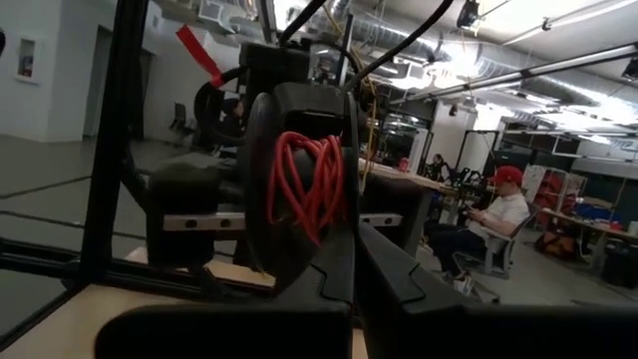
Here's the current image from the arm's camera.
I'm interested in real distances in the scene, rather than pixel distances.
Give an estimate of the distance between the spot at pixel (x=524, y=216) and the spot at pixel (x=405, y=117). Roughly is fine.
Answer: Estimated: 3.0 m.
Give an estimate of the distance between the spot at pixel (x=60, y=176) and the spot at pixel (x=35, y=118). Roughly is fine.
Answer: Estimated: 1.5 m.
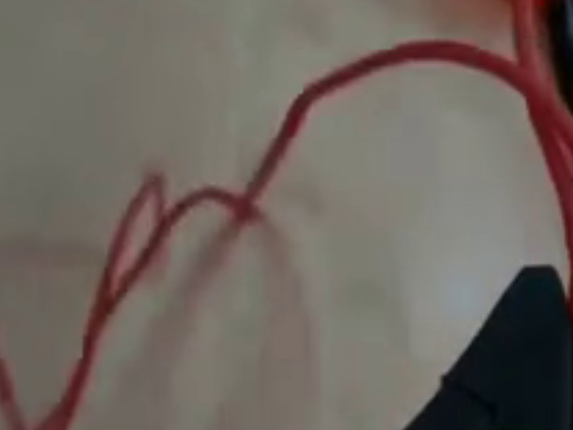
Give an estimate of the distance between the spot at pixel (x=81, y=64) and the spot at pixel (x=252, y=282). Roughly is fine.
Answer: Estimated: 0.1 m.
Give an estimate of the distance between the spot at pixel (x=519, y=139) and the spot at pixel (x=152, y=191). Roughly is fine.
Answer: Estimated: 0.2 m.
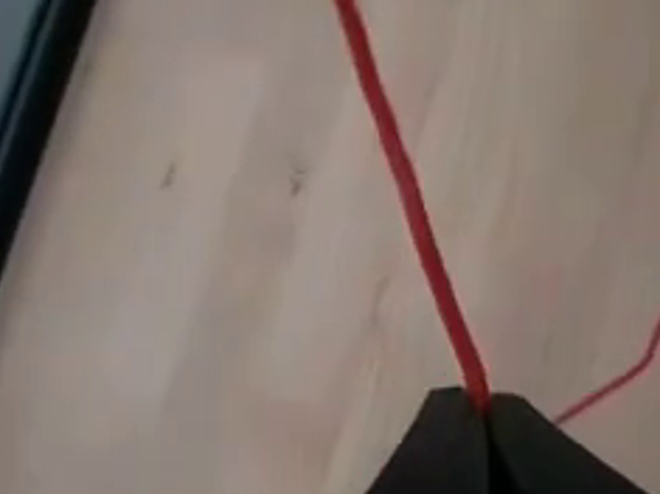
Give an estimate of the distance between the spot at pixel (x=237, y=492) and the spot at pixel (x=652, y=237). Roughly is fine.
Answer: Estimated: 0.2 m.
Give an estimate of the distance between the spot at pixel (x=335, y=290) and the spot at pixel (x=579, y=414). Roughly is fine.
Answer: Estimated: 0.1 m.
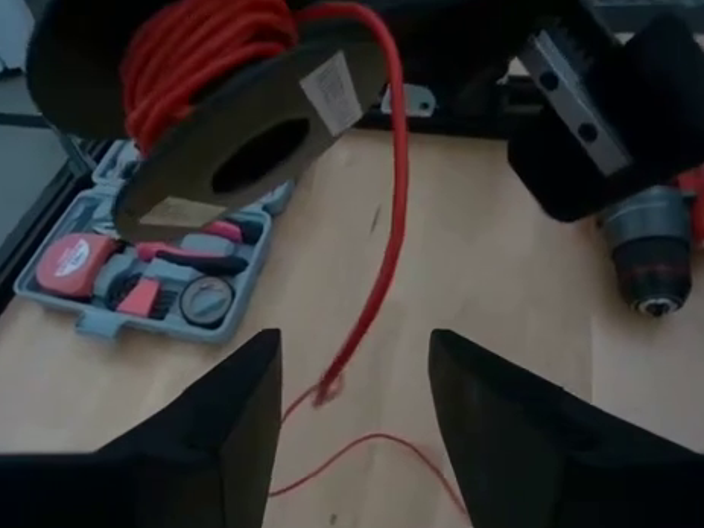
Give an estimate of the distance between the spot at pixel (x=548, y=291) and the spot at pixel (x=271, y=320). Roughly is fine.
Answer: Estimated: 0.2 m.
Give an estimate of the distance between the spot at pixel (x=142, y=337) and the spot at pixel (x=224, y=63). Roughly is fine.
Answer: Estimated: 0.3 m.
